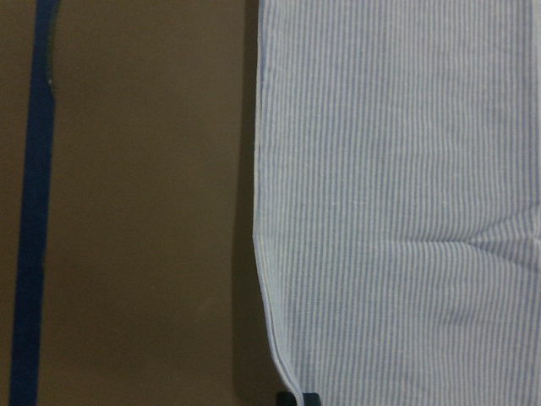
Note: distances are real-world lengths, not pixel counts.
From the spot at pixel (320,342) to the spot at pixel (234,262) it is 5.0 cm.
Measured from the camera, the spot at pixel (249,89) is 16.8 cm away.
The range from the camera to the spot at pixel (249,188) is 16.6 cm.
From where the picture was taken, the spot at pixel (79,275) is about 15.3 cm away.
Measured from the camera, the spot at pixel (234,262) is 16.2 cm away.
